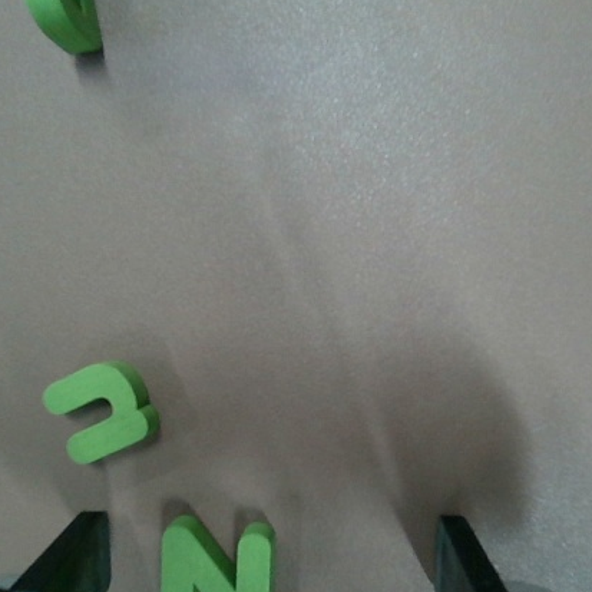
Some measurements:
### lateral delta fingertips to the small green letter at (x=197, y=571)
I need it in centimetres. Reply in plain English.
Probably 2.0 centimetres to the left.

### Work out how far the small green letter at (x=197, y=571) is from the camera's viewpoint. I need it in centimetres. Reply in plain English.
Roughly 14.9 centimetres.

